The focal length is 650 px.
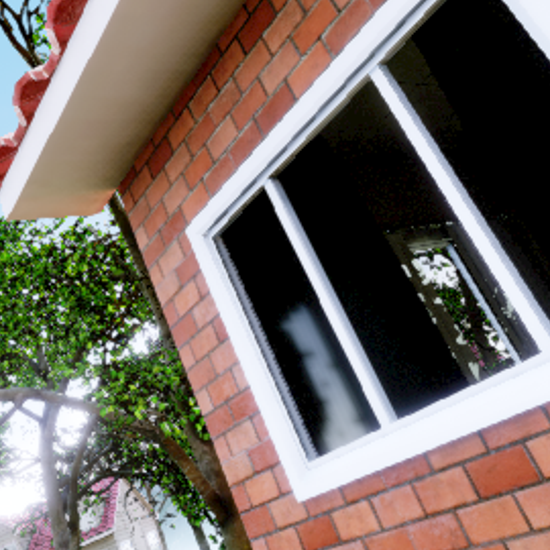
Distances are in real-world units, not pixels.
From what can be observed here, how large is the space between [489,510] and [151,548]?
1788 inches

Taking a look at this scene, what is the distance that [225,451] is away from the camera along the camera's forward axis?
3401 mm

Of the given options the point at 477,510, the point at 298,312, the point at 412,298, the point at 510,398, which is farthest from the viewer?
the point at 298,312

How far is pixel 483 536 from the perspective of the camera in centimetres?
238

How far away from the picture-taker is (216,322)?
3.32 meters

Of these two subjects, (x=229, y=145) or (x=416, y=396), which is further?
(x=229, y=145)

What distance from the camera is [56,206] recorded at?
3.79m

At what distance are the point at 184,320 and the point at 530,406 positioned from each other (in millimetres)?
1883

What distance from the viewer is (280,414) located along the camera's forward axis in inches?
120

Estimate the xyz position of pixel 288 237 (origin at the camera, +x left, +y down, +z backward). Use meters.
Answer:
(-0.04, -0.19, -3.11)

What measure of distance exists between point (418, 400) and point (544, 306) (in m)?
3.49

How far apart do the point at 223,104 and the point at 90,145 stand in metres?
0.81

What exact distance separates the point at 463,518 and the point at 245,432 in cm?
115

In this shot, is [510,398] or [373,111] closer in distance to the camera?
[510,398]

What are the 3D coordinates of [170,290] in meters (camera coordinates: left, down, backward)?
(0.60, 0.07, -3.60)

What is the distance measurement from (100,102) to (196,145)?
1.73ft

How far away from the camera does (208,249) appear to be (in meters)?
3.28

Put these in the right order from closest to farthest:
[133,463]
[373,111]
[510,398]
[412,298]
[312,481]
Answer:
[510,398] → [412,298] → [312,481] → [373,111] → [133,463]

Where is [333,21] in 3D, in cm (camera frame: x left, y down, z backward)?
(-22, -101, -252)

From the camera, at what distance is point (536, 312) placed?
2.15 meters

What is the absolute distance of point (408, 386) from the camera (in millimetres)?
2722

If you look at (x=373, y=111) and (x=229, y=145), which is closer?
(x=229, y=145)

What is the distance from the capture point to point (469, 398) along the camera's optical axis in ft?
7.69
